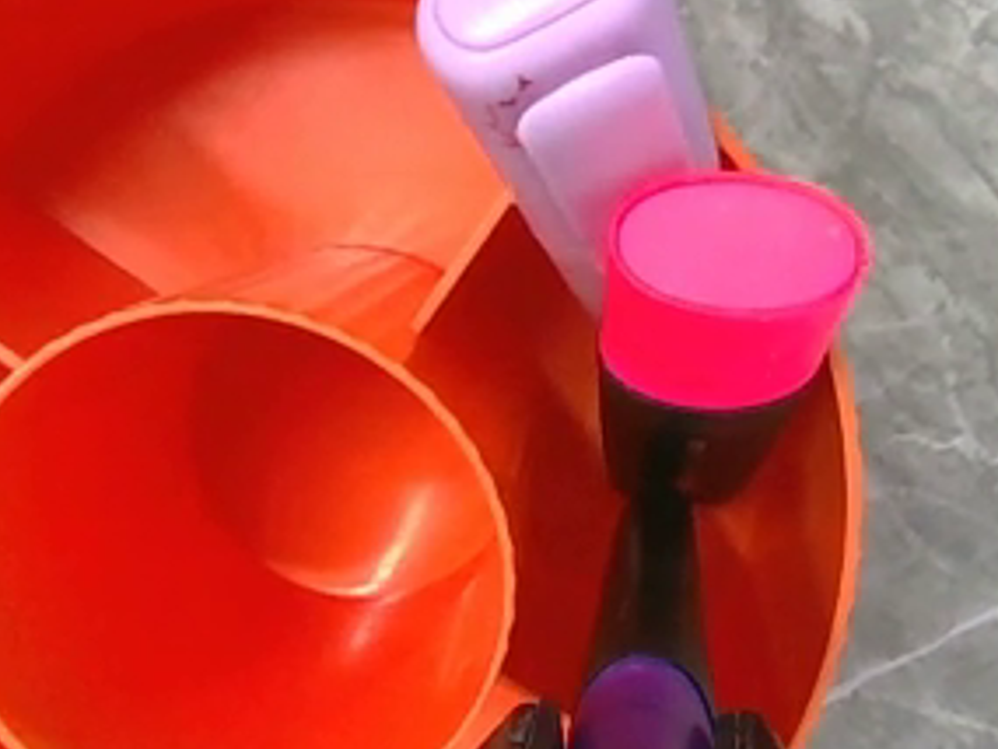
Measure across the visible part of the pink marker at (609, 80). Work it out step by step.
Actual size ~ 2.1 cm
Edges: (490, 155), (680, 36)
Size in the image = sqrt((680 - 490)**2 + (155 - 36)**2) = 224 px
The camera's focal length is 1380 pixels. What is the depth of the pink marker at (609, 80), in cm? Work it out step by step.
Distance = focal length * actual size / size in the image = 1380 * 2.1 / 224 = 12.9 cm
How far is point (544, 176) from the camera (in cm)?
13.4
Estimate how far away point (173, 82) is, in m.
0.20
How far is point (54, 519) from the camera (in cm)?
16.1
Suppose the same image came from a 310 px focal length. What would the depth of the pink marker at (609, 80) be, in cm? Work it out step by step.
Distance = focal length * actual size / size in the image = 310 * 2.1 / 224 = 2.9 cm
